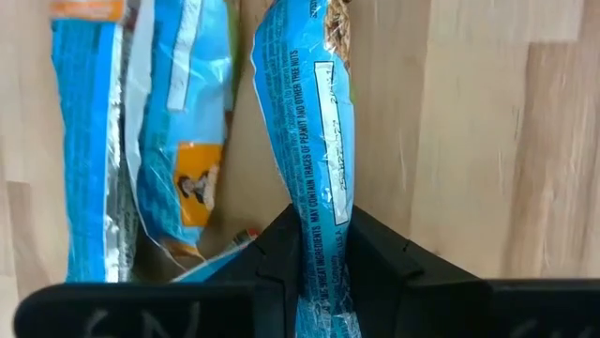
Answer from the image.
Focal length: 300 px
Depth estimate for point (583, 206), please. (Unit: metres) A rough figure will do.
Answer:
Roughly 0.10 metres from the viewpoint.
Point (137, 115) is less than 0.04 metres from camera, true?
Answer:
No
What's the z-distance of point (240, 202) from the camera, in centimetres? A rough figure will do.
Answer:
Close to 11 centimetres.
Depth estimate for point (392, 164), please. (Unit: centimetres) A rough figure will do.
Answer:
It's 10 centimetres away.
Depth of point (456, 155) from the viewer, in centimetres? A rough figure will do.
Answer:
About 10 centimetres.
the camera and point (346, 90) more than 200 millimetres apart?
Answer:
No
